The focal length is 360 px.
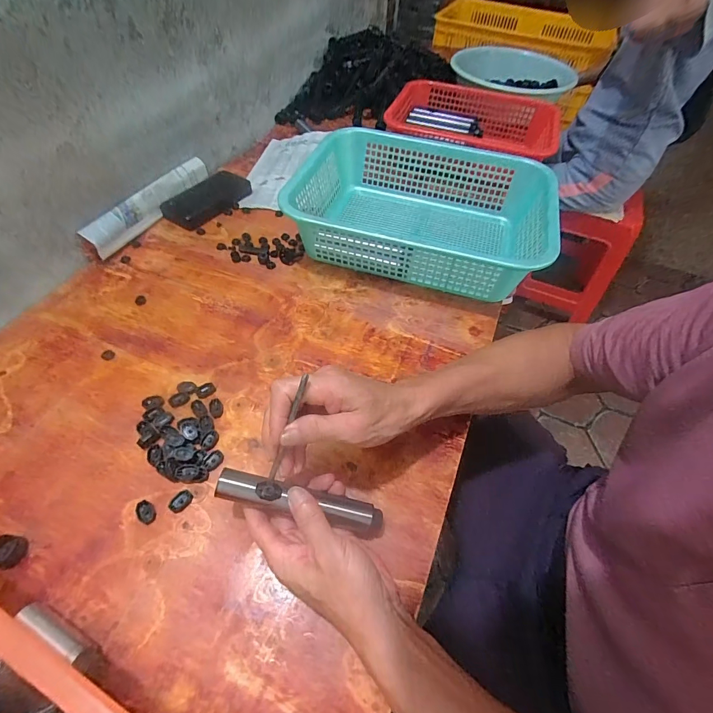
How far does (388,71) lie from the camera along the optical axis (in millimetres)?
871

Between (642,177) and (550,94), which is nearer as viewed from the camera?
(550,94)

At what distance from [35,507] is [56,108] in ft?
1.512

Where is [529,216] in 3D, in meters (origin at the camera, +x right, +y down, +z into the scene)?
(0.282, -0.228, 0.591)

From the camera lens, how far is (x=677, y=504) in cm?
25.5

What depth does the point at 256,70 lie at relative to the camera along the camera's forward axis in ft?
2.336

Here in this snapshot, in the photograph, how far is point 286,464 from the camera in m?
0.314

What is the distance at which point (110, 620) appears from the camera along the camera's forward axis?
307 mm

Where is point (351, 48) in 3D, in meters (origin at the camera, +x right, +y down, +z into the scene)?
(-0.011, -0.730, 0.862)

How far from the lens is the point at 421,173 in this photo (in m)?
0.655

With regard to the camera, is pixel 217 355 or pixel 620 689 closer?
pixel 620 689

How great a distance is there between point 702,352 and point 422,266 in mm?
332

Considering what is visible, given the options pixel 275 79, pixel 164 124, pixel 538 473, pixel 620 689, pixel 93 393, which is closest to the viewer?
pixel 620 689

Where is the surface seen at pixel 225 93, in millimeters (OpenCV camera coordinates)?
(-240, -482, 664)

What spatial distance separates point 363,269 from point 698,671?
511 mm

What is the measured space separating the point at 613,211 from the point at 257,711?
4.181 ft

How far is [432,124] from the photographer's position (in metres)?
0.803

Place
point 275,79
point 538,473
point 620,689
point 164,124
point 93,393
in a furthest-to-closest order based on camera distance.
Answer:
point 275,79
point 164,124
point 538,473
point 93,393
point 620,689

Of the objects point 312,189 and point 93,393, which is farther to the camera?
point 312,189

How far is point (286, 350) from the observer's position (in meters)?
0.481

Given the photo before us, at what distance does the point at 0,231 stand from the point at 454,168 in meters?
0.660

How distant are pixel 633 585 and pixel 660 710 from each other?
2.84 inches

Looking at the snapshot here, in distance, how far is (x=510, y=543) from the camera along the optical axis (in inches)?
18.45
